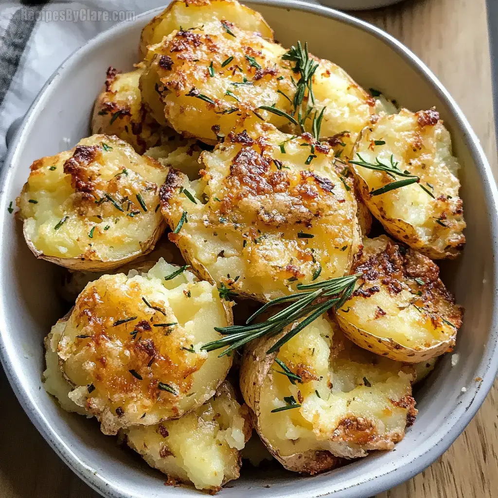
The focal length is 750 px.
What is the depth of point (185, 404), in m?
0.25
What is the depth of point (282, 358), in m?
0.26
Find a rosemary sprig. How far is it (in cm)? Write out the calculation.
Location: (288, 315)
Edge pixels: (201, 348), (359, 275)
Span in pixels = √((359 - 201)² + (348 - 275)²) = 174 px
Physical span ≈ 5.9 cm
Distance = focal length × physical span / span in pixels = 750 × 5.9 / 174 = 25.4 cm
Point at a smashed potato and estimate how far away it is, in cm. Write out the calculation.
Location: (263, 214)
Edge pixels: (162, 203), (357, 225)
Span in pixels = √((357 - 162)² + (225 - 203)²) = 196 px
Physical span ≈ 6.9 cm
Distance = focal length × physical span / span in pixels = 750 × 6.9 / 196 = 26.4 cm
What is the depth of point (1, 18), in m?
0.36
